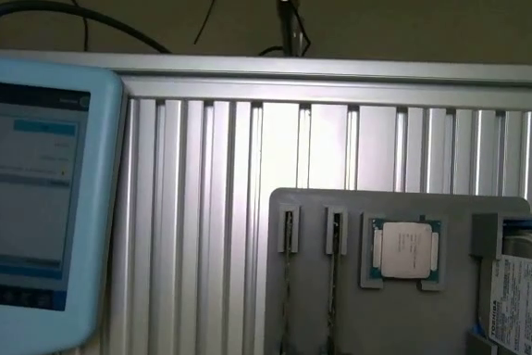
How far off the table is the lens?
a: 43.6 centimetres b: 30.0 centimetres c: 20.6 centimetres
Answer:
b: 30.0 centimetres
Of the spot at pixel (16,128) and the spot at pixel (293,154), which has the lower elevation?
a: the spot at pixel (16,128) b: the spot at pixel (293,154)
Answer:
b: the spot at pixel (293,154)
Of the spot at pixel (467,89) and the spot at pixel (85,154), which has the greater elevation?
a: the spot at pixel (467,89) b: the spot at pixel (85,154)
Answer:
b: the spot at pixel (85,154)
